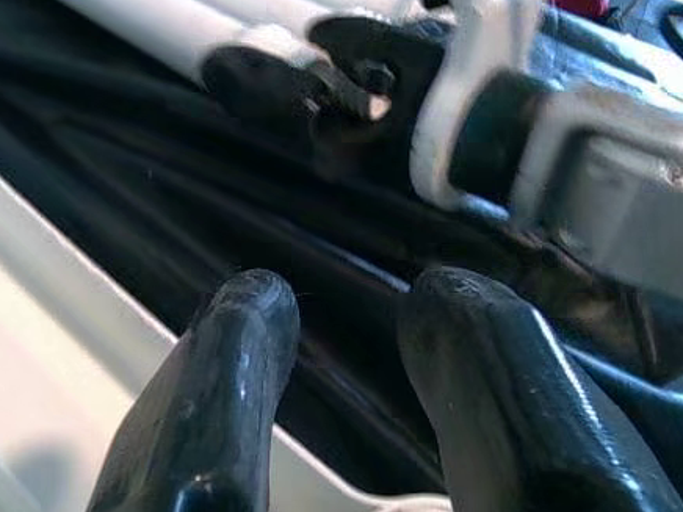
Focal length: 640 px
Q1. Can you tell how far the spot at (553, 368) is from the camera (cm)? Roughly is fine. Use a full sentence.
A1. The spot at (553, 368) has a depth from the camera of 7 cm.

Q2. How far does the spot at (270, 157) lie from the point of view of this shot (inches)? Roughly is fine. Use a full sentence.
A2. The spot at (270, 157) has a depth from the camera of 10 in.

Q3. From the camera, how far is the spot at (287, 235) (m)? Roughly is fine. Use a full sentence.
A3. In this image, the depth of the spot at (287, 235) is roughly 0.24 m.

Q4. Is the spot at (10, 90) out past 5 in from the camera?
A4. Yes

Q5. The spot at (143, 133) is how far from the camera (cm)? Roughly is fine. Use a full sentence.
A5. The distance between the lens and the spot at (143, 133) is 26 cm.

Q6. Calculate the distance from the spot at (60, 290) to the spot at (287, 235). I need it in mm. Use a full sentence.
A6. distance from the spot at (60, 290) to the spot at (287, 235) is roughly 84 mm

